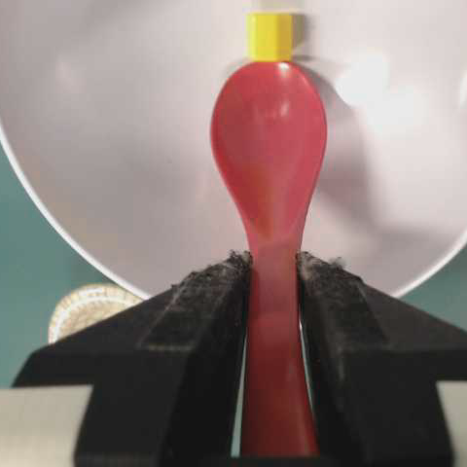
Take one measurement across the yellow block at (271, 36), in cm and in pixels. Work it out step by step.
Actual size: about 1.5 cm
Endpoints: (248, 36), (292, 36)
Size in the image = 292 - 248 = 44 px
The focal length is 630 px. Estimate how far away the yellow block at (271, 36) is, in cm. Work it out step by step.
Depth = focal length * actual size / size in the image = 630 * 1.5 / 44 = 21.5 cm
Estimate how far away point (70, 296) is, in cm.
25.5
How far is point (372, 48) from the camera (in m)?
0.212
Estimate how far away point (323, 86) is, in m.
0.222
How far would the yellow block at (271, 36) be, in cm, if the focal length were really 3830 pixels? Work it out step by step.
Depth = focal length * actual size / size in the image = 3830 * 1.5 / 44 = 130.6 cm
